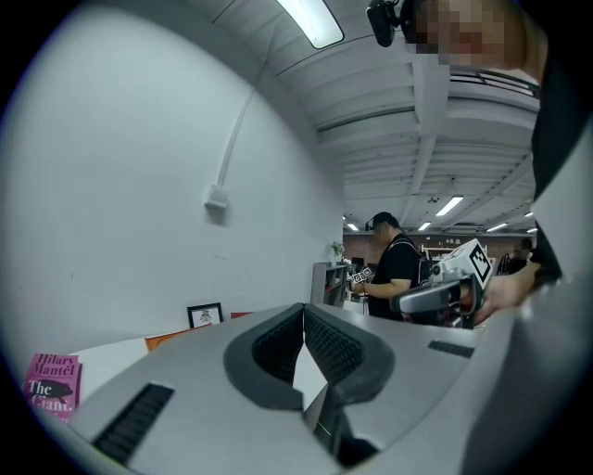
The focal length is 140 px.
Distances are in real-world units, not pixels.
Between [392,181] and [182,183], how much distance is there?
10.536ft

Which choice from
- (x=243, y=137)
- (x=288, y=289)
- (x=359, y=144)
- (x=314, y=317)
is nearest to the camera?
(x=314, y=317)

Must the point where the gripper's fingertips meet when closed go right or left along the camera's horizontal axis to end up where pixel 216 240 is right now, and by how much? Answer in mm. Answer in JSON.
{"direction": "left", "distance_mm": 384}

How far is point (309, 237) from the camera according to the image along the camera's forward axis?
1307mm

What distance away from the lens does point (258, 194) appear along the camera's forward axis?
0.794m

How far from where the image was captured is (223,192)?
56.5cm

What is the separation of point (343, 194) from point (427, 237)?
472.6 centimetres

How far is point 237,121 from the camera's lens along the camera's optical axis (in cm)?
61.9

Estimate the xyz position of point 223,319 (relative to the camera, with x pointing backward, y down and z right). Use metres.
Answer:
(-0.588, 0.410, -0.372)

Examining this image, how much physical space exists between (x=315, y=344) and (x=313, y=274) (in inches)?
51.92

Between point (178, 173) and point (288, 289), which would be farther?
point (288, 289)

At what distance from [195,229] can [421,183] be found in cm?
316.8

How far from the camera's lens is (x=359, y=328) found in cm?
6.2

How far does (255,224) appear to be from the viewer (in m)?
0.774

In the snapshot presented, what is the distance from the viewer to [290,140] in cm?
104.1

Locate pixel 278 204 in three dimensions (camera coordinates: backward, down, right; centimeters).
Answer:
(-94.0, -22.3, -14.0)

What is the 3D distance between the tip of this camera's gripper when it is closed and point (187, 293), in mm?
609

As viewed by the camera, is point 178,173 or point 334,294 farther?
point 334,294

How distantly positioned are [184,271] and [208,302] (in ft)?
0.604

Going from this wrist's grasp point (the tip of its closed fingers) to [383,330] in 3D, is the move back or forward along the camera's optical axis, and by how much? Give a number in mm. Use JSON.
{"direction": "back", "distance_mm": 54}

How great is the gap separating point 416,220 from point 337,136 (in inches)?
182.89

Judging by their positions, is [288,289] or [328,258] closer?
[288,289]

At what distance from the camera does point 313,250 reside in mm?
1378

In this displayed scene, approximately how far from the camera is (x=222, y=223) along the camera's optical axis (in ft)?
2.005

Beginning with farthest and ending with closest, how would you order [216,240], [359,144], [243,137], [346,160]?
[346,160] > [359,144] > [243,137] > [216,240]

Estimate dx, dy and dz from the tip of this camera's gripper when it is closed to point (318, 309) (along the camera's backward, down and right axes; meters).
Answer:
(0.008, 0.003, 0.007)

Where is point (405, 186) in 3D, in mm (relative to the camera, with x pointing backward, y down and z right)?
(-2505, -1085, 2300)
